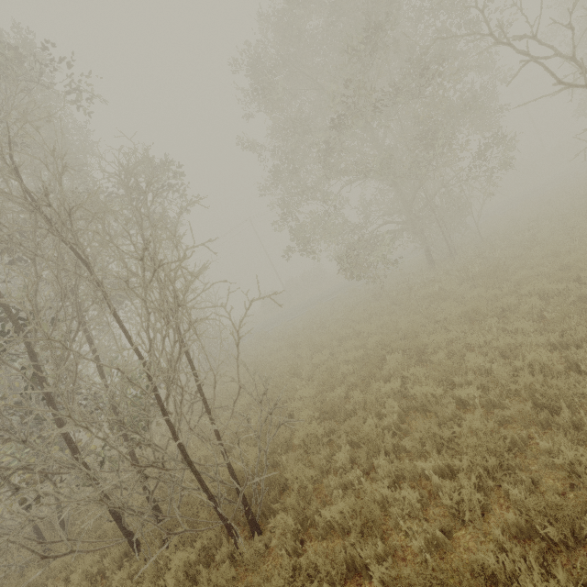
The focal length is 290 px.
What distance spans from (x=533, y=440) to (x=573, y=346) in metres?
2.41

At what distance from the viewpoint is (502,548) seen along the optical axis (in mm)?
3154

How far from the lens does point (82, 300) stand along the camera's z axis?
7152 millimetres

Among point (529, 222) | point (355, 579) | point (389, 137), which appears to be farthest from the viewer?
point (389, 137)

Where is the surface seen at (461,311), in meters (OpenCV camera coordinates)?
(5.38, 0.57, 9.38)

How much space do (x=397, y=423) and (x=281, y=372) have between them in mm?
6931

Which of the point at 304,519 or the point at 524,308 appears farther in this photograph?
the point at 524,308

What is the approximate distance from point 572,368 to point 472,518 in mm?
3380

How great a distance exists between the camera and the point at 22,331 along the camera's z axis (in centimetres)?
506

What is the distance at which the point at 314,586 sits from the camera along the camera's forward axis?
3.44 meters

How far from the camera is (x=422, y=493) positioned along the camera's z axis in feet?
13.5

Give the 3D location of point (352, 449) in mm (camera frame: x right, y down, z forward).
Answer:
(1207, 3191, 5988)

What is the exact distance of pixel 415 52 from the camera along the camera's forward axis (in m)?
13.6

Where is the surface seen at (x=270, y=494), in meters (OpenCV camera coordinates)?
(-0.44, 3.80, 5.54)

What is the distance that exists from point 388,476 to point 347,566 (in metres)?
1.37

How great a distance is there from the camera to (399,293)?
43.1 feet

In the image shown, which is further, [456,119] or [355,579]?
[456,119]

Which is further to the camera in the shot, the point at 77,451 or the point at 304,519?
the point at 77,451

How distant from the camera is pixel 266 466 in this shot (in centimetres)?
519

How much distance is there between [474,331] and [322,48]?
57.1 feet

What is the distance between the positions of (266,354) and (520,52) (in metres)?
14.1

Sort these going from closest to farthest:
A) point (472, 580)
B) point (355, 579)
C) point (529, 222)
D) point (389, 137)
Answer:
point (472, 580) < point (355, 579) < point (529, 222) < point (389, 137)

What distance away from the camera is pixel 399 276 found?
1919 cm
